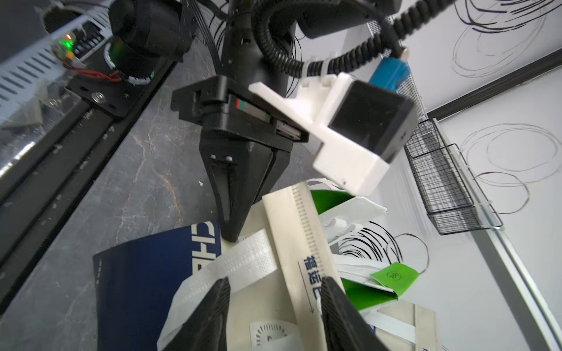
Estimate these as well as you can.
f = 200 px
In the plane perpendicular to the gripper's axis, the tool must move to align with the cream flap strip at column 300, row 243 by 14 mm to the right and 1 mm up.
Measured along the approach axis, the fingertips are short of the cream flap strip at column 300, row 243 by 25 mm.
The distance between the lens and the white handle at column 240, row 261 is 128 mm.
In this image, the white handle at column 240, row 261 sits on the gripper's left.
